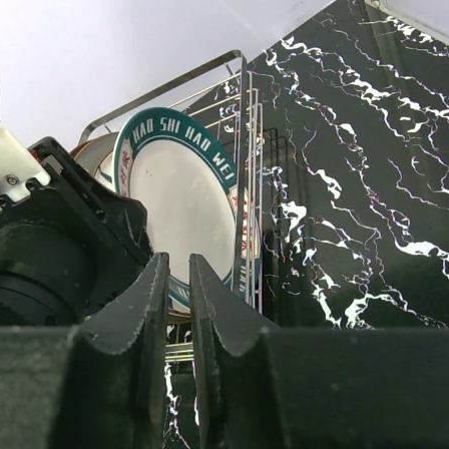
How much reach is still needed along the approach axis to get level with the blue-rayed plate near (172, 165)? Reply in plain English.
The approach depth from the fingertips to the blue-rayed plate near (172, 165) is about 7.5 inches.
